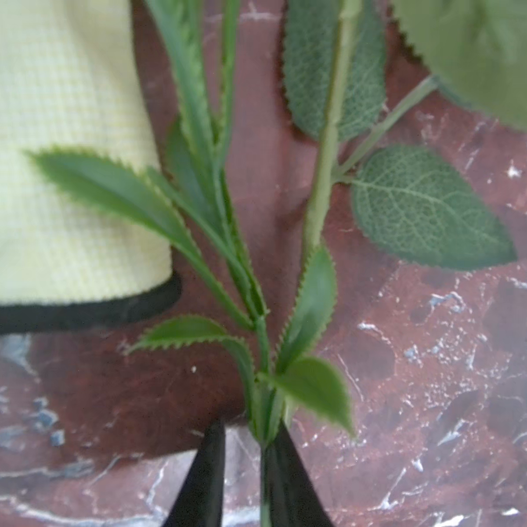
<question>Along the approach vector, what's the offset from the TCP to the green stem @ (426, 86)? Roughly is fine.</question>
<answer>5 cm</answer>
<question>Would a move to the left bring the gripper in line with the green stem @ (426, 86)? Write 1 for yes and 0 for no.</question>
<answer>0</answer>
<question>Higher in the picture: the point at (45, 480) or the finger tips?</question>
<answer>the finger tips</answer>
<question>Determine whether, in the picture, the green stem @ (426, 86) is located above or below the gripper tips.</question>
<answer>above</answer>
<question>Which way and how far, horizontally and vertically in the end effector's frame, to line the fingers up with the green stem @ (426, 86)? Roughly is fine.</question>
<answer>right 6 cm and up 9 cm</answer>
